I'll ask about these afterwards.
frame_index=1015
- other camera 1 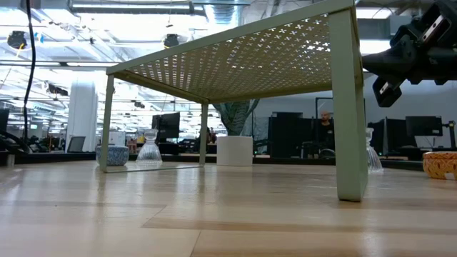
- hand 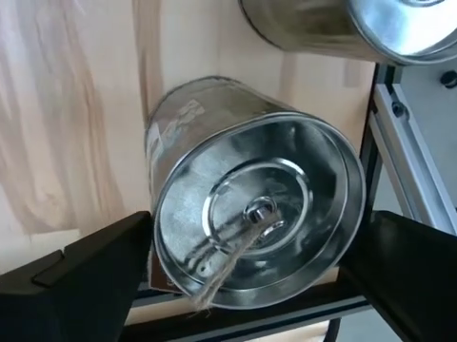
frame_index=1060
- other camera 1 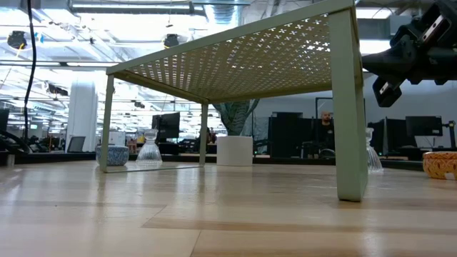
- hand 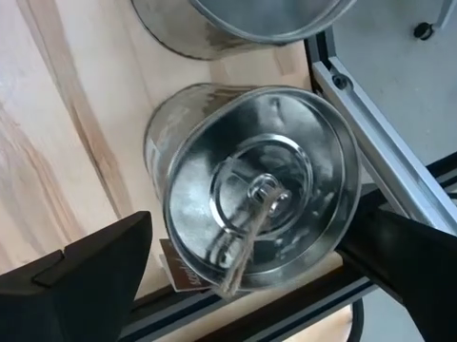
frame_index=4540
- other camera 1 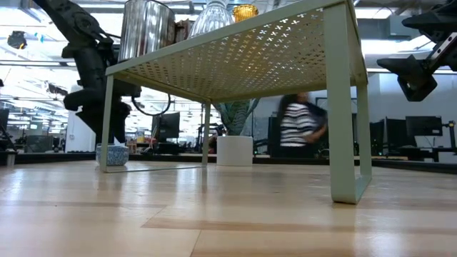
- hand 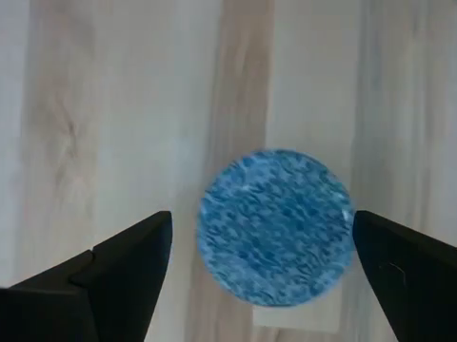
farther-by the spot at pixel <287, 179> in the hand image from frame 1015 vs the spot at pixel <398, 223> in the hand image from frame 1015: 1 inch
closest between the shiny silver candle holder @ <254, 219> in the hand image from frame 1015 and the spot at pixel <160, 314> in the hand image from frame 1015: the shiny silver candle holder @ <254, 219> in the hand image from frame 1015
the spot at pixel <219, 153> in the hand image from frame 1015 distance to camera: 4 inches
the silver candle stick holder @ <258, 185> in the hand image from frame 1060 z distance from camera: 5 inches
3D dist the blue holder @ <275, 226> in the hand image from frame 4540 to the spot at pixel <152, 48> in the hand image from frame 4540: 5 inches
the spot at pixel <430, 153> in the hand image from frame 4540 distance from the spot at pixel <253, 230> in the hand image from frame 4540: 4 inches
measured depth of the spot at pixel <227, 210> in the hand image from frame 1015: 5 inches
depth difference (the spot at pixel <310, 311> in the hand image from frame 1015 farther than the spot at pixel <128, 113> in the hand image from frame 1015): 3 inches
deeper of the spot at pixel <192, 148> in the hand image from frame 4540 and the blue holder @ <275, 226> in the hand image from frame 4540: the spot at pixel <192, 148> in the hand image from frame 4540
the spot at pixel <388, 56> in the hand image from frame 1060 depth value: 46 inches
